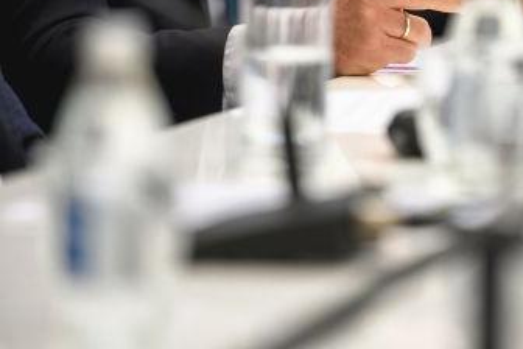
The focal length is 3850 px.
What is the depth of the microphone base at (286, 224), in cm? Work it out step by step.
Edges: (191, 243), (359, 225)
True size ~ 12.3 cm
Apparent size = sqrt((359 - 191)**2 + (243 - 225)**2) = 169 px
Depth = focal length * true size / apparent size = 3850 * 12.3 / 169 = 280.2 cm
